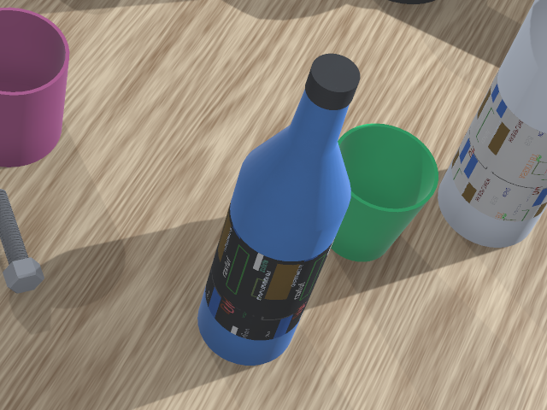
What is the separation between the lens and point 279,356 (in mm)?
1003

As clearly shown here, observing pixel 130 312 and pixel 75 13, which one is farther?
pixel 75 13

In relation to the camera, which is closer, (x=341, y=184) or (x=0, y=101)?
(x=341, y=184)

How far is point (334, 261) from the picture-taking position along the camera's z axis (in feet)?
3.490

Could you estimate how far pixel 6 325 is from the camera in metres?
0.972

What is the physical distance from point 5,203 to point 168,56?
225 mm

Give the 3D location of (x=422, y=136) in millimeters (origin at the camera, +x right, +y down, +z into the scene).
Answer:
(133, -61, 1159)

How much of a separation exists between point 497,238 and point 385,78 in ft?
0.636

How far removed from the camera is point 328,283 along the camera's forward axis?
3.447 feet

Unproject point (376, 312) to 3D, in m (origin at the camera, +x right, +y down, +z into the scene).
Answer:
(0.082, 0.086, 1.044)

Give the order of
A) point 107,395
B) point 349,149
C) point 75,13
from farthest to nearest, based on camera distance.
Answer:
point 75,13 > point 349,149 > point 107,395

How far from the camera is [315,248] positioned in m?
0.868

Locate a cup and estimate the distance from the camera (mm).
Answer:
(383, 182), 1075 mm

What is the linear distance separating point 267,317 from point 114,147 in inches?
9.33

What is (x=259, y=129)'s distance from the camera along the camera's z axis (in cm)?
112.7

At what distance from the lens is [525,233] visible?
43.39 inches

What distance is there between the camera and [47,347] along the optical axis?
0.969 metres

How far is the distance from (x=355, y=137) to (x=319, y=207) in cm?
20.5
